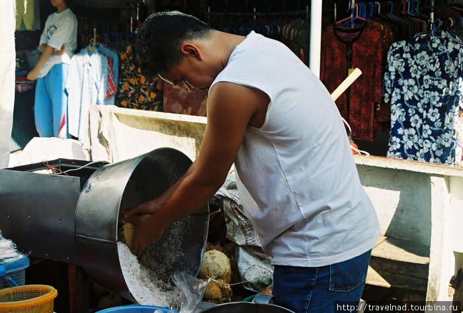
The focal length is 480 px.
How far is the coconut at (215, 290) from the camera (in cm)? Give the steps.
Edges: (204, 293), (232, 293)
Actual size ≈ 16.7 cm
Size in pixels = 232 - 204 = 28 px
Depth = focal length · actual size / size in pixels = 480 · 16.7 / 28 = 286.3 cm
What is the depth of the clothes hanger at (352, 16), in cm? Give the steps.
Edges: (335, 22), (364, 21)
Actual size ≈ 28.1 cm
Size in pixels = √((364 - 335)² + (22 - 21)²) = 29 px
Depth = focal length · actual size / size in pixels = 480 · 28.1 / 29 = 465.1 cm
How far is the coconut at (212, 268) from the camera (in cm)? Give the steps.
Edges: (214, 249), (214, 278)
Actual size ≈ 17.7 cm
Size in pixels = 278 - 249 = 29 px
Depth = focal length · actual size / size in pixels = 480 · 17.7 / 29 = 293.0 cm
